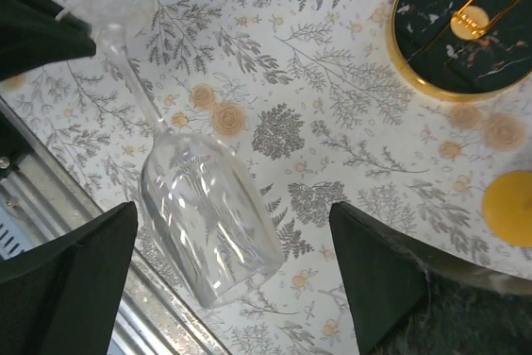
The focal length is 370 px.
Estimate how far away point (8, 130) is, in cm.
45.3
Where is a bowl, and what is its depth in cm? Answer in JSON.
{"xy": [208, 221], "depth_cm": 19.2}
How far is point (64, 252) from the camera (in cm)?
9.0
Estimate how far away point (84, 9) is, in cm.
20.6
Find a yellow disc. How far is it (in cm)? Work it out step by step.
Pixel: (510, 207)
Edge pixels: (507, 173), (507, 243)
Size in the image = 243 − 173 = 70 px
Actual size ≈ 7.0 cm
Distance = focal length × actual size / size in the image = 370 × 7.0 / 70 = 37.0 cm
